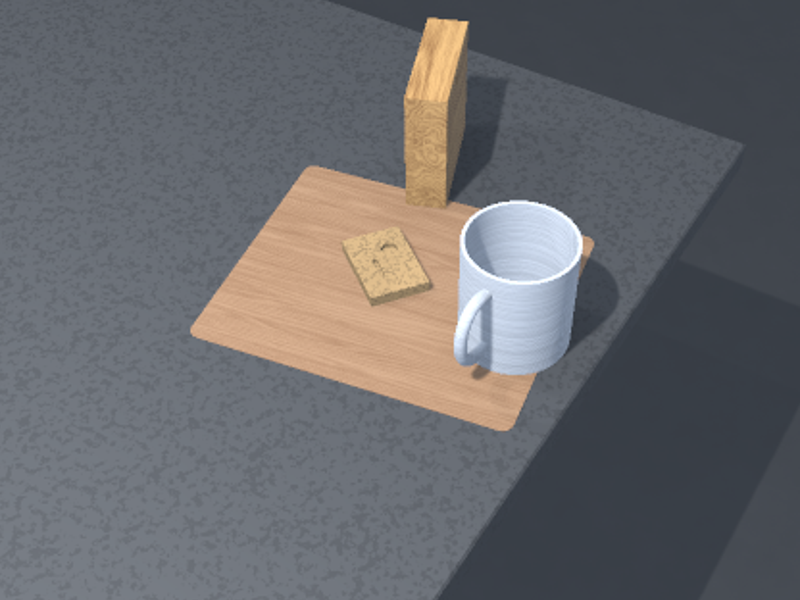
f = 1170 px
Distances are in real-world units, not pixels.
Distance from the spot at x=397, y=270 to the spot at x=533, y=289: 17 cm
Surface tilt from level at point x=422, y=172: 90°
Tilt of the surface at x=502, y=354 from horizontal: 90°
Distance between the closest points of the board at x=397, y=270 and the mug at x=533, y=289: 4 cm
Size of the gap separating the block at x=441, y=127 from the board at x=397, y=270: 4 cm
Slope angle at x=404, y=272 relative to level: 0°
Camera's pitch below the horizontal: 46°
